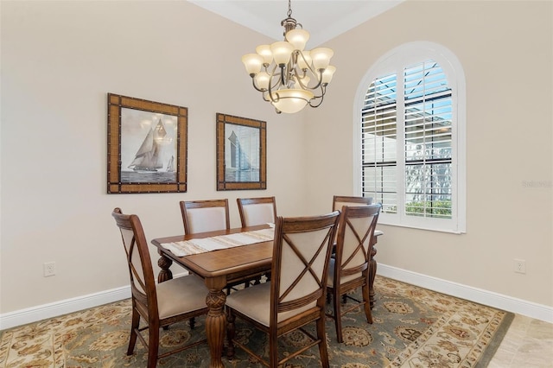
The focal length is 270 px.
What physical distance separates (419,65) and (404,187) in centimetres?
144

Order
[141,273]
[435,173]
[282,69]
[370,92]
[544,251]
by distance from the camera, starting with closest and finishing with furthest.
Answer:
[141,273] < [282,69] < [544,251] < [435,173] < [370,92]

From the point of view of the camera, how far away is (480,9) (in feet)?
8.73

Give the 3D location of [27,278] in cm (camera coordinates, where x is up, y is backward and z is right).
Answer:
(-82, -233, -217)

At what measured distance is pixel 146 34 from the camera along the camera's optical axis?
296cm

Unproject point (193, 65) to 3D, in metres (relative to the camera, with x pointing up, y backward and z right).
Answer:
(1.46, -3.31, -1.03)

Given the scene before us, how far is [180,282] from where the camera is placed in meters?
1.93

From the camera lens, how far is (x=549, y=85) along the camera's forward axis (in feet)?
7.60

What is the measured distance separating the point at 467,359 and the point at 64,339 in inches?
116

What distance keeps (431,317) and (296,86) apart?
7.80ft

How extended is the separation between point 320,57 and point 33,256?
117 inches

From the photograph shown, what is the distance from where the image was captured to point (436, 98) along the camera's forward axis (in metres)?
2.99

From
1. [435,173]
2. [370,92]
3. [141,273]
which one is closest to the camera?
[141,273]

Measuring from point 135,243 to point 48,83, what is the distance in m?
1.93

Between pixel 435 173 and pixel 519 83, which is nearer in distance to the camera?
pixel 519 83

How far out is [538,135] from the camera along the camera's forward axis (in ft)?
7.76

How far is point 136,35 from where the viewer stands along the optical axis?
289cm

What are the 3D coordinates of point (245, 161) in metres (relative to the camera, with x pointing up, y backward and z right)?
(0.32, -3.80, -0.43)

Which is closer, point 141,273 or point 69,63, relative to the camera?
point 141,273

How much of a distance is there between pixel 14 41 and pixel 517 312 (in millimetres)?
5015

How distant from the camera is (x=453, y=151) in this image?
9.39ft

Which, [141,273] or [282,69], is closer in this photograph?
[141,273]

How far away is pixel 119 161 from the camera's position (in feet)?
9.00
